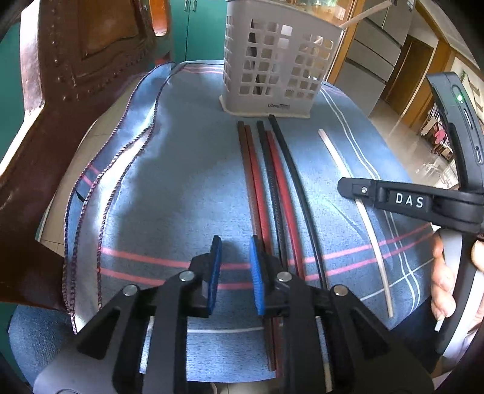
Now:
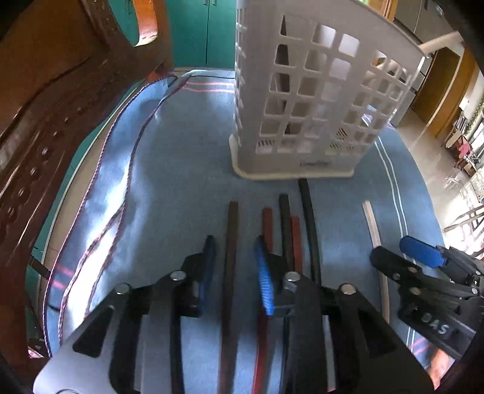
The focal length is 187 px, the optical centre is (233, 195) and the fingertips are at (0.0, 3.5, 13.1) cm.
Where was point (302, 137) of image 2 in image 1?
[267, 84]
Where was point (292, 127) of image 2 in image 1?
[260, 77]
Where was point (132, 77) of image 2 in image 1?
[152, 57]
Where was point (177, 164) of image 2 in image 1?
[187, 107]
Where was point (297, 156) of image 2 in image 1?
[265, 99]
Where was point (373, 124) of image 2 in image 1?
[314, 76]
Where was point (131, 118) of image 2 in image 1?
[147, 87]
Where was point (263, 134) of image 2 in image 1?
[243, 82]
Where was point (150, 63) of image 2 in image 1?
[162, 50]
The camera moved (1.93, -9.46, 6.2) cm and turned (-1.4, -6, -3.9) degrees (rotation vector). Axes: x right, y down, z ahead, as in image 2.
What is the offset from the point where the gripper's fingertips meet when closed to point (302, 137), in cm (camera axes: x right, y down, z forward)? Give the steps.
In image 1: (267, 84)
Lens distortion: too large to triangulate
Depth: about 12.8 cm
Right of the camera: about 5.2 cm
Down from the camera: about -4.4 cm
From the fingertips = (right, down, depth) - fingertips = (5.2, -4.4, 12.8) - (0.0, 3.5, 13.1) = (5.2, -7.9, -0.3) cm
If I closed now, would that point be between the fingertips? no
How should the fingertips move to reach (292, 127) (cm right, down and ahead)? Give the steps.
In image 1: (260, 77)
Lens distortion: too large to triangulate
Depth: about 12.0 cm
Right of the camera: about 4.1 cm
Down from the camera: about -4.8 cm
From the fingertips = (right, down, depth) - fingertips = (4.1, -4.8, 12.0) - (0.0, 3.5, 13.1) = (4.1, -8.3, -1.1) cm
If I closed now, would that point be between the fingertips? no
